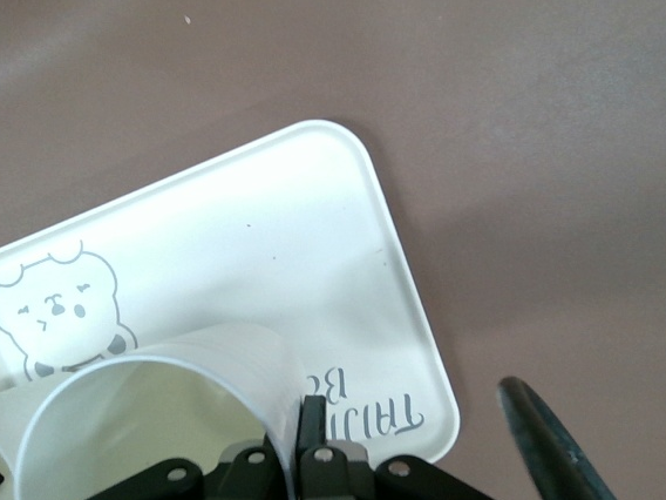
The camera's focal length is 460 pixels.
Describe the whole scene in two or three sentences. A white tray with rounded corners lies on a plain brown surface, with a grey cartoon animal and some lettering printed on it. A white, open-topped, cup-like object is at the bottom of the view, next to the black gripper parts. A dark, rounded tip also pokes in at the lower right.
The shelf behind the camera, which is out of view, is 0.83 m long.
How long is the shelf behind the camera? It is 0.83 m long.
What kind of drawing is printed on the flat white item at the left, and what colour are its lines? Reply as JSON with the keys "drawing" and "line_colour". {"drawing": "cartoon animal", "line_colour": "grey"}
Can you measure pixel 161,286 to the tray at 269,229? 8.3 centimeters
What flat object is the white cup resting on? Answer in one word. Tray
